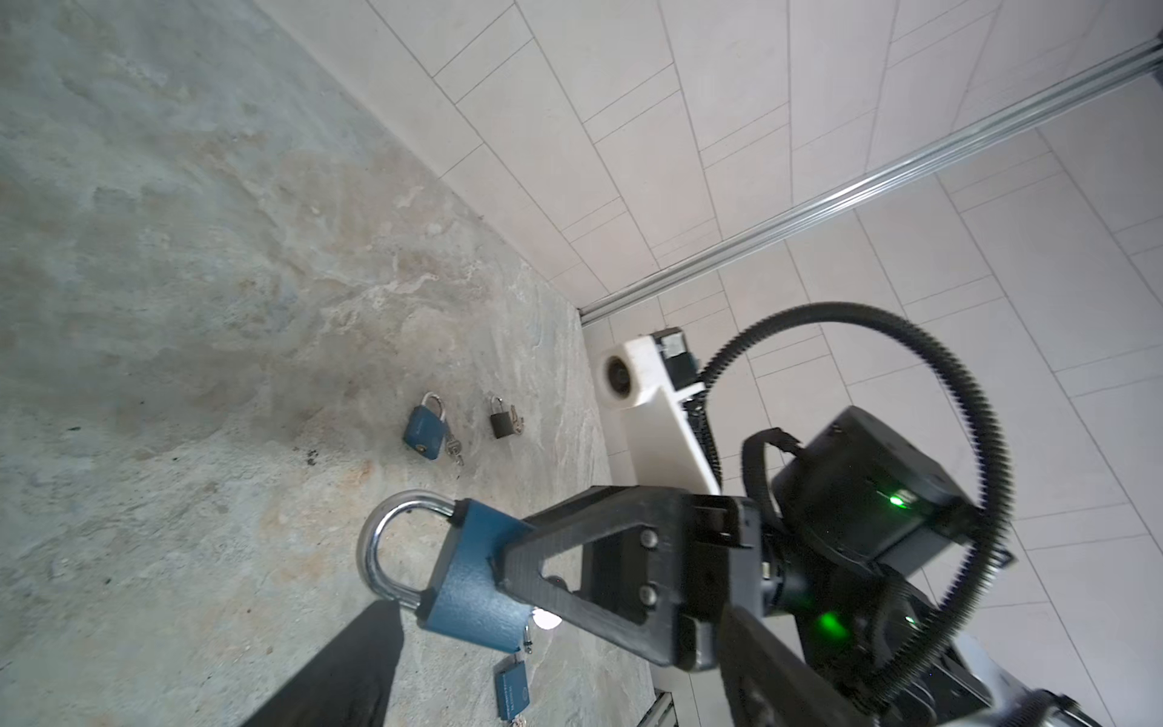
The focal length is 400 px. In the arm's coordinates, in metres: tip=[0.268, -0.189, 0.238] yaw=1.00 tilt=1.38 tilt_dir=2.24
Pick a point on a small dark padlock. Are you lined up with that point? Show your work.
Small dark padlock: pixel (426, 430)
Where the gripper would land if lowered vertically: (119, 700)
Error right in the picture ≈ 0.112 m
Error up in the picture ≈ 0.201 m
Picture right, in the arm's axes = (cos(yaw), sin(yaw)) = (cos(1.00), sin(1.00)) = (0.540, 0.841)
Picture up, in the arm's axes = (-sin(yaw), cos(yaw)) = (-0.841, 0.540)
Move = error right × picture right + error up × picture up = 0.112 × (0.540, 0.841) + 0.201 × (-0.841, 0.540) = (-0.109, 0.203) m
New position = tip + move = (0.268, -0.189) + (-0.109, 0.203) = (0.159, 0.014) m
Distance to move = √((-0.109)² + 0.203²) = 0.230 m
Lined up (within 0.02 m)? 0.230 ≥ 0.02, so no
